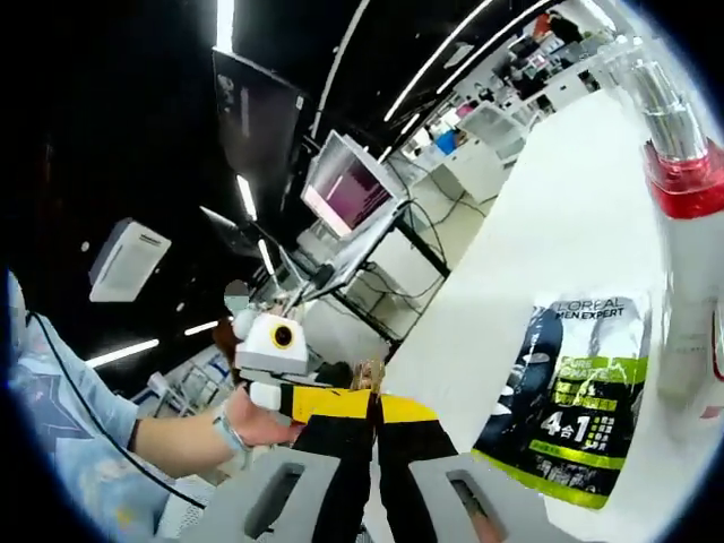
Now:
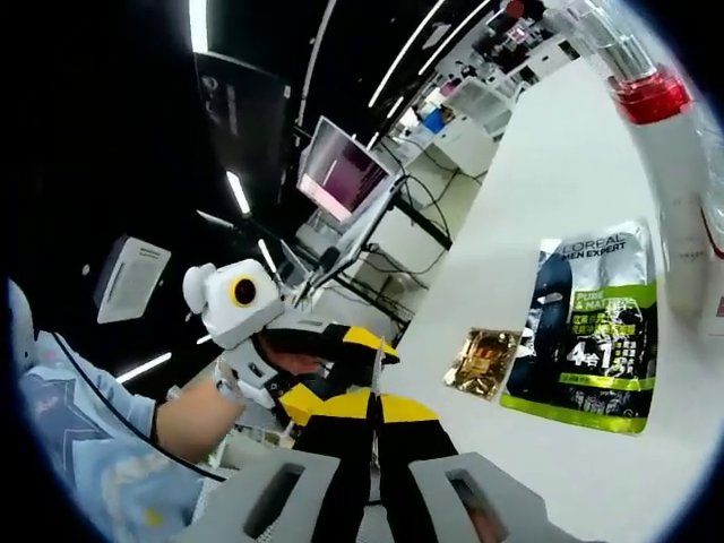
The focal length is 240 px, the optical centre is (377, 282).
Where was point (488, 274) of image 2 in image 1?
[478, 319]
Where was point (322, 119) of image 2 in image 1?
[333, 133]
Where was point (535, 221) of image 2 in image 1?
[534, 269]
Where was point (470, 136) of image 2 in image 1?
[480, 160]
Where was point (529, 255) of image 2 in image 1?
[523, 306]
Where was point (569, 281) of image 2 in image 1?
[559, 342]
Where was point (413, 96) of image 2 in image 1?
[429, 114]
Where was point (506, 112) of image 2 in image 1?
[519, 140]
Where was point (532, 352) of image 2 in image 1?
[508, 412]
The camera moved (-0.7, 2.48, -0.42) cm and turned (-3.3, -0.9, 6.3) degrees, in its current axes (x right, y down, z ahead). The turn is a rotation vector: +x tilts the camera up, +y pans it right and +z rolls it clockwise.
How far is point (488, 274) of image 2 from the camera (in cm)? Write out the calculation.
Match in image 1: (478, 319)
Lens distortion: too large to triangulate
Depth by eye: about 26.2 cm
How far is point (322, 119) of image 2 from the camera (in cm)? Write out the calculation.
Match in image 1: (333, 133)
Lens distortion: too large to triangulate
Depth by eye: about 46.5 cm
